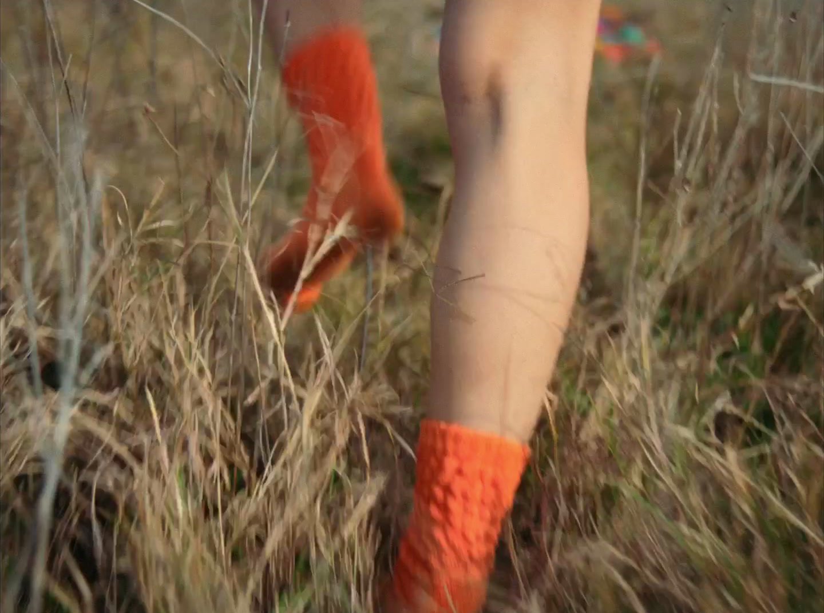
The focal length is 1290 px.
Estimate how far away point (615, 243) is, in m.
1.38
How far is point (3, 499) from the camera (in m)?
1.01
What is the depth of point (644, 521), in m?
1.00
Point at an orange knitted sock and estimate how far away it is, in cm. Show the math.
Position in the image: (336, 162)
Edge pixels: (306, 307), (344, 26)
Apparent span = √((344 - 306)² + (307 - 26)²) = 284 px
Actual span ≈ 27.0 cm
Depth = focal length × actual span / apparent span = 1290 × 27.0 / 284 = 122.6 cm
